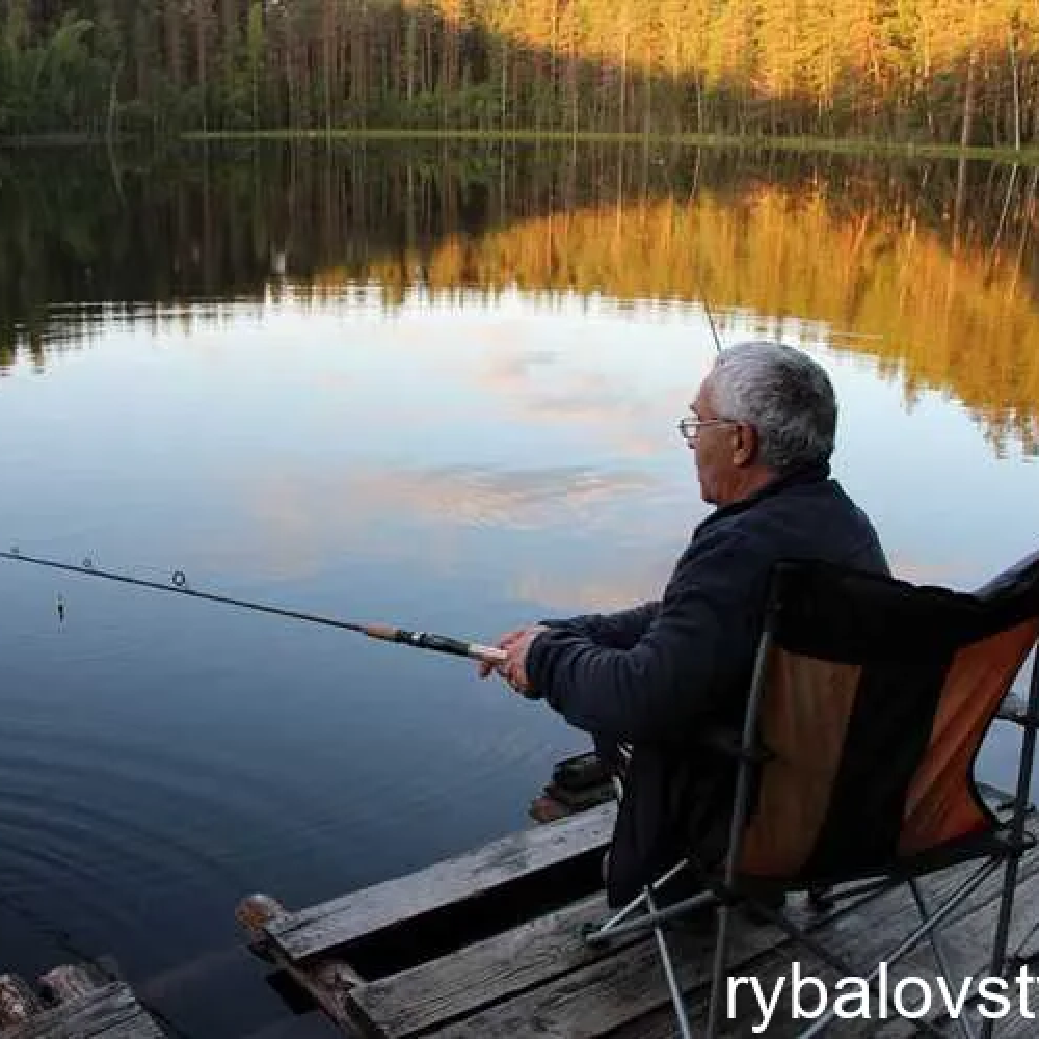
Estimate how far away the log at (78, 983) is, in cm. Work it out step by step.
Edges: (50, 1000), (105, 973)
Real span: about 17.5 cm
Span in pixels = sqrt((105 - 50)^2 + (1000 - 973)^2) = 61 px
Focal length: about 1320 px
Distance = focal length * real span / span in pixels = 1320 * 17.5 / 61 = 378.7 cm
